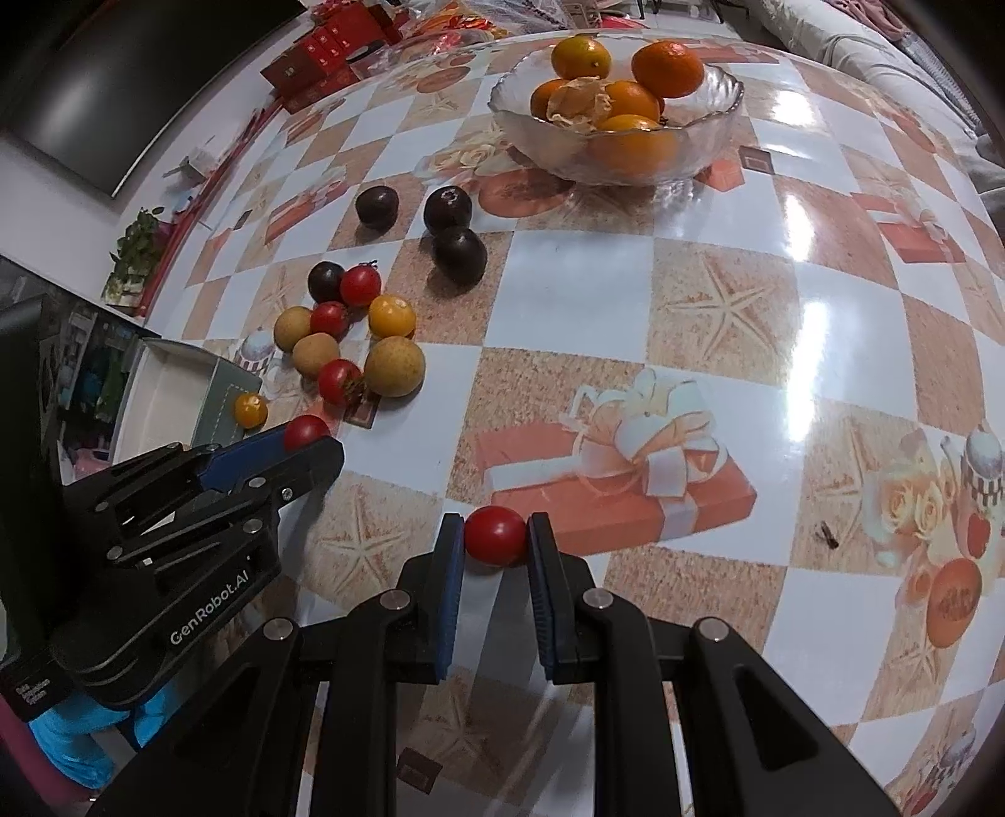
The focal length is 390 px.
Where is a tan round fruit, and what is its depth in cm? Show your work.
Location: (396, 364)
Endpoints: (394, 336), (394, 396)
Size in the image = 396 - 336 = 60 px
True size ~ 2.5 cm
Distance = focal length * true size / size in the image = 390 * 2.5 / 60 = 16.2 cm
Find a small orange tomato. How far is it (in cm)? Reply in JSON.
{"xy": [249, 406], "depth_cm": 18.8}
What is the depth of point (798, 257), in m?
0.120
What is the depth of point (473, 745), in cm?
11.8
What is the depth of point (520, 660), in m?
0.123
